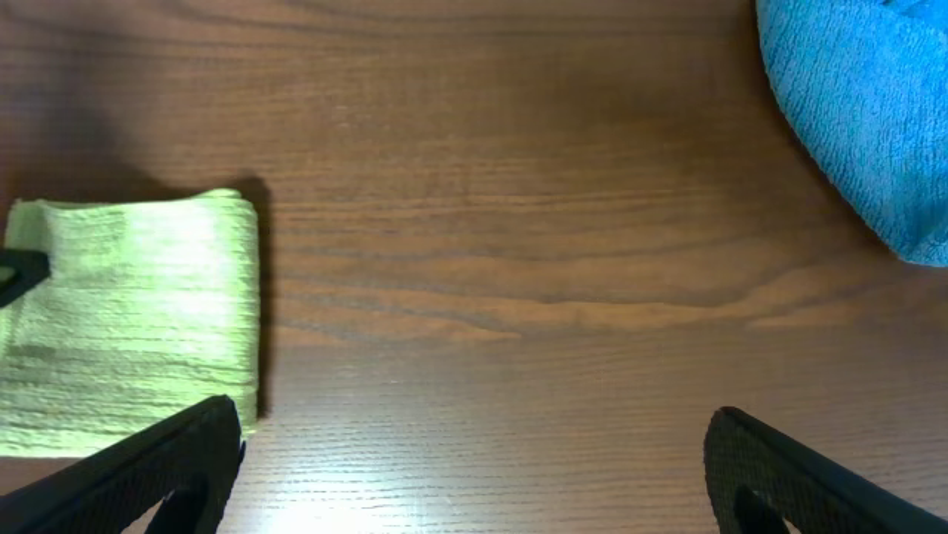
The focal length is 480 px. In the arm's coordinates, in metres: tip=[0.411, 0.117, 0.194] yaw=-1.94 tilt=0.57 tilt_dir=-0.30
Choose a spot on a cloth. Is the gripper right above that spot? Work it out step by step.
Cloth: pixel (129, 335)
Spot straight below the gripper: (484, 368)
Error right in the picture ~ -0.206 m
Error up in the picture ~ 0.017 m
Picture right, in the arm's axes = (cos(yaw), sin(yaw)) = (cos(-1.94), sin(-1.94)) = (-0.361, -0.933)
Picture up, in the arm's axes = (-sin(yaw), cos(yaw)) = (0.933, -0.361)
Move = error right * picture right + error up * picture up = -0.206 * (-0.361, -0.933) + 0.017 * (0.933, -0.361) = (0.090, 0.186) m
Goal = tip + move = (0.411, 0.117) + (0.090, 0.186) = (0.501, 0.303) m
Distance to move = sqrt(0.090**2 + 0.186**2) = 0.207 m
Lined up (within 0.02 m)? 0.207 >= 0.02, so no
